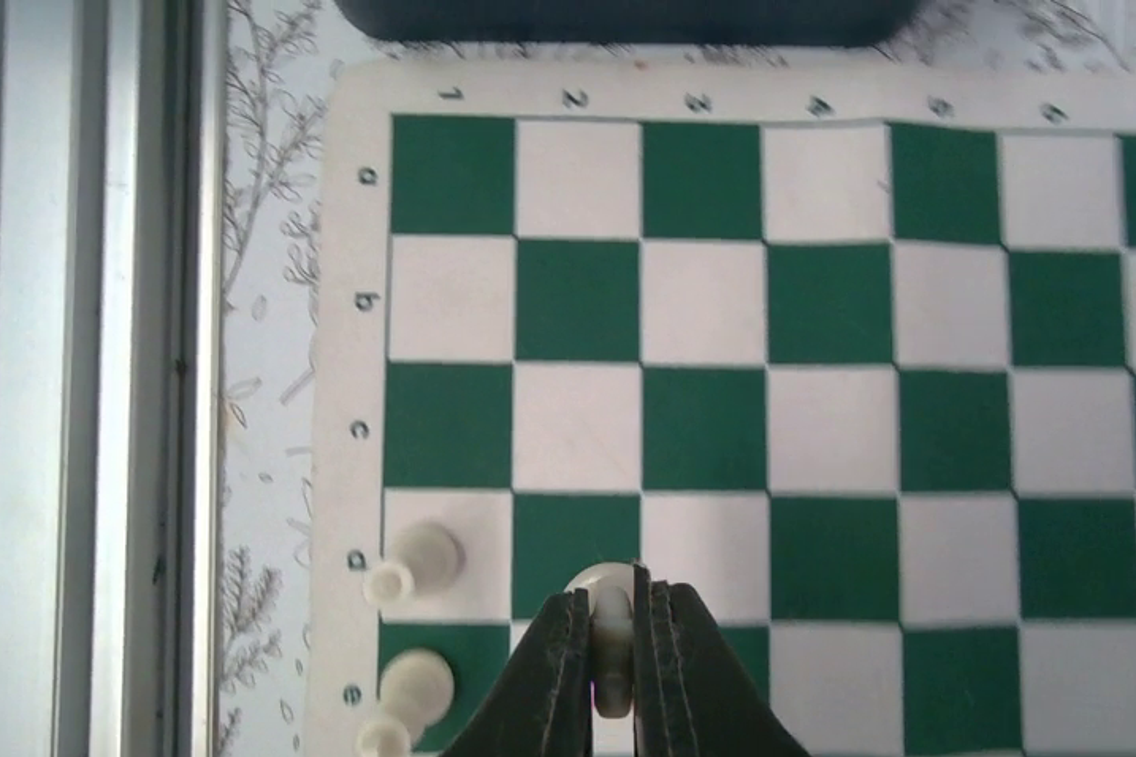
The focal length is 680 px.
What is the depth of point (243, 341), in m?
0.20
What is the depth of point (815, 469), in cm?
19.8
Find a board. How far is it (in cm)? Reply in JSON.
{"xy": [748, 336], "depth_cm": 20.1}
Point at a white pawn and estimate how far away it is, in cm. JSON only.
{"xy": [417, 673], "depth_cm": 18.2}
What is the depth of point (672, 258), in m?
0.20
